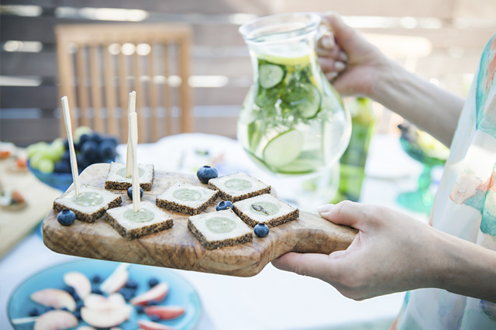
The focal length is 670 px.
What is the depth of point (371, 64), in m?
0.798
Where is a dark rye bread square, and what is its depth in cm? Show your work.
Location: (87, 210)
Edge pixels: (53, 206), (122, 201)
Span in the image = √((122 - 53)² + (206 - 201)²) = 69 px
True span ≈ 6.1 cm
Distance = focal length · true span / span in the image = 670 · 6.1 / 69 = 59.2 cm
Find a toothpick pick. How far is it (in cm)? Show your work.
Location: (70, 144)
Edge pixels: (63, 96), (77, 194)
Span in the image = √((77 - 63)² + (194 - 96)²) = 99 px
True span ≈ 8.4 cm
Distance = focal length · true span / span in the image = 670 · 8.4 / 99 = 56.8 cm
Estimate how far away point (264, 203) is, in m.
0.626
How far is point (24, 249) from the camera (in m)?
0.783
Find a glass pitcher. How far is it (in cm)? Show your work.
Location: (290, 98)
Edge pixels: (277, 15), (302, 173)
Span in the image = √((302 - 277)² + (173 - 15)²) = 160 px
True span ≈ 16.4 cm
Distance = focal length · true span / span in the image = 670 · 16.4 / 160 = 68.7 cm
